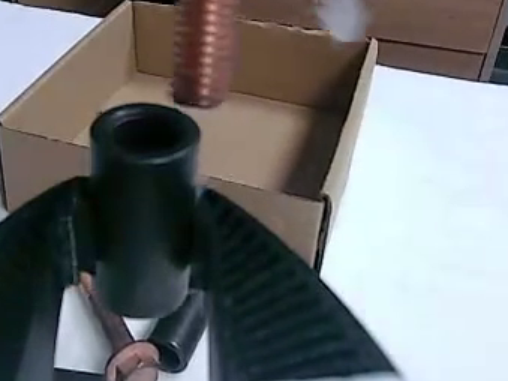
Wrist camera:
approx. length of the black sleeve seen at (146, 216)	4.2 centimeters
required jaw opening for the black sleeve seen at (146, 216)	2.0 centimeters
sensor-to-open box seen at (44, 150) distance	30.3 centimeters
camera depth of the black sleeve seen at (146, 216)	12.1 centimeters
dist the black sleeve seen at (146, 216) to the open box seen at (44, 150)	18.9 centimeters
